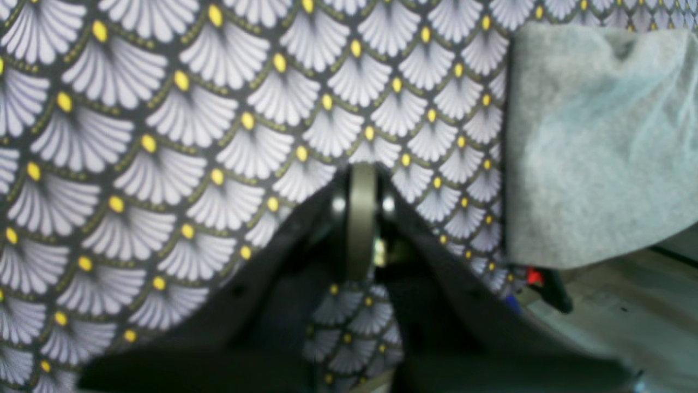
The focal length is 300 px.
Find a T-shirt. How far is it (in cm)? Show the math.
Pixel: (595, 147)
Opposite edges: (601, 27), (601, 260)
Span in pixels = 260 - 27 = 233 px
Physical span ≈ 15.0 cm
Distance = focal length × physical span / span in pixels = 300 × 15.0 / 233 = 19.3 cm
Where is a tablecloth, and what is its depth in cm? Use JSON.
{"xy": [164, 164], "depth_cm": 12.2}
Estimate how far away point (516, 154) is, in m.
0.182
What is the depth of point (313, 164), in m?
0.142
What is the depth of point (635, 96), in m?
0.189
